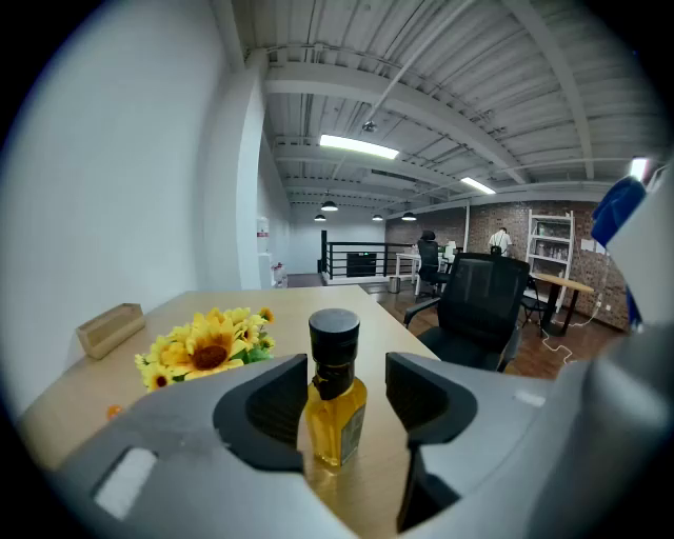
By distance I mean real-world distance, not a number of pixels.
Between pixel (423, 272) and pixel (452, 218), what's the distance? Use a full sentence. The distance separating pixel (423, 272) and pixel (452, 218) is roughly 11.1 ft.
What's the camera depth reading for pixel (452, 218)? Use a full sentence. The distance from the camera to pixel (452, 218) is 14.8 ft.
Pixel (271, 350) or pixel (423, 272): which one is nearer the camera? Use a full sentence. In the depth comparison of pixel (271, 350) and pixel (423, 272), the closer one is pixel (271, 350).
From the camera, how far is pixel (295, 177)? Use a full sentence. The distance between the lens and pixel (295, 177) is 14.8 ft.
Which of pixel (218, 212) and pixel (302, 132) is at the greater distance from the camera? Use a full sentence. Depth comparison of pixel (218, 212) and pixel (302, 132): the farther is pixel (302, 132).
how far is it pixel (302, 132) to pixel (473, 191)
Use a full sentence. Taking depth into account, pixel (302, 132) and pixel (473, 191) are 15.7 ft apart.
